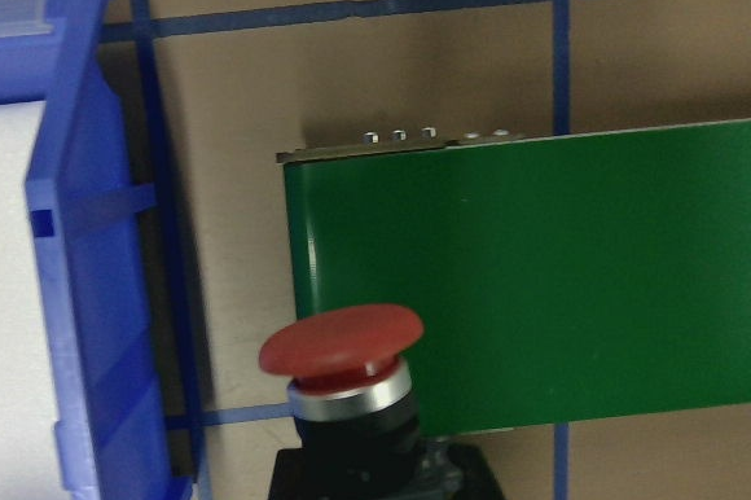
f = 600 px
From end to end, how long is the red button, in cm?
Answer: 4.2
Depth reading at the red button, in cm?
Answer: 14.3
